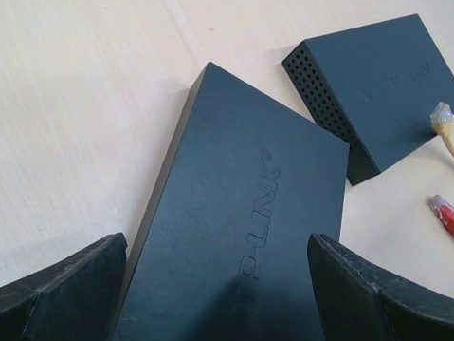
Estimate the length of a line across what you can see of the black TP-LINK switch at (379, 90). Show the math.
Real size ≈ 9.8 cm
Edges: (345, 31), (413, 149)
Size in the image = sqrt((413 - 345)^2 + (149 - 31)^2) = 136 px
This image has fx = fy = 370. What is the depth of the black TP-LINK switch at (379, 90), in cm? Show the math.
Depth = focal length * real size / size in the image = 370 * 9.8 / 136 = 26.7 cm
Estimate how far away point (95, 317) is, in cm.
11.5
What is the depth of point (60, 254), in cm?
15.6
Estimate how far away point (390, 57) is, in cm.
28.2
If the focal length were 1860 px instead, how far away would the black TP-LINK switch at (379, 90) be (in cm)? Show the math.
Depth = focal length * real size / size in the image = 1860 * 9.8 / 136 = 134.0 cm
